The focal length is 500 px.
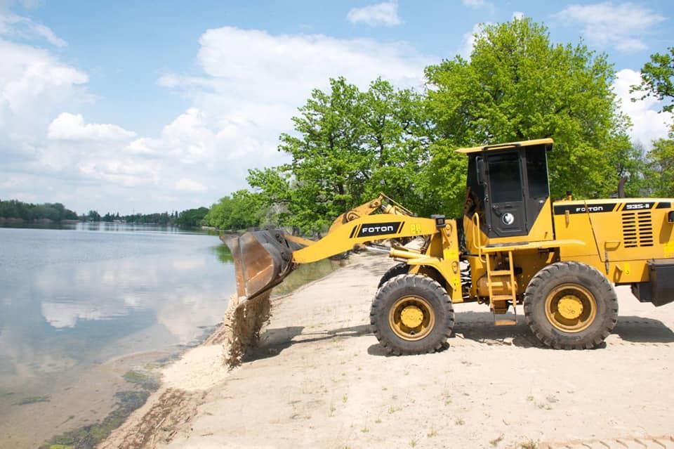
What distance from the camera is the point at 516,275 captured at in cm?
893

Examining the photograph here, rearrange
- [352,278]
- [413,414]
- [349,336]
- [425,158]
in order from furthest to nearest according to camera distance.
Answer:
[425,158] > [352,278] > [349,336] > [413,414]

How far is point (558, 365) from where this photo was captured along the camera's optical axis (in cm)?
721

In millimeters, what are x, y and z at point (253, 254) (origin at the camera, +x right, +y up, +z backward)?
(-1497, -530, -9055)

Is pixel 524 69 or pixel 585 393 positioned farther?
pixel 524 69

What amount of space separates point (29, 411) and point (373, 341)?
6295mm

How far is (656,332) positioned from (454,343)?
377 centimetres

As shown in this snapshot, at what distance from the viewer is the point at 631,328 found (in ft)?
31.3

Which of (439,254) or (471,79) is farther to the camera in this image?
(471,79)

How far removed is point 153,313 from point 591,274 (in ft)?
47.9

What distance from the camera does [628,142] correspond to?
89.5 ft

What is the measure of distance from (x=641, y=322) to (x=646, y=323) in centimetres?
10

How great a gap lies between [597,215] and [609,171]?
22387mm

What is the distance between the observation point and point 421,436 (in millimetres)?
5461

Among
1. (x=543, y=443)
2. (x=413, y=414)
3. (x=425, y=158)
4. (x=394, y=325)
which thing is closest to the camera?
(x=543, y=443)

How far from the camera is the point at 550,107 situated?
2288 cm

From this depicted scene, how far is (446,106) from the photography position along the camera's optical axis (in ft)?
84.4

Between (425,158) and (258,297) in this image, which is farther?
(425,158)

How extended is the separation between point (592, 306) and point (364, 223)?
13.0 ft

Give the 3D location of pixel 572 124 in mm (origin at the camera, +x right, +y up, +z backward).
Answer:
(10185, 4311, -21766)

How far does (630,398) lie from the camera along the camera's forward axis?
19.2ft

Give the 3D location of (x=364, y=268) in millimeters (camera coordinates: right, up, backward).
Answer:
(1541, -2481, -28688)

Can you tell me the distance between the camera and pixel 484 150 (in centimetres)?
855
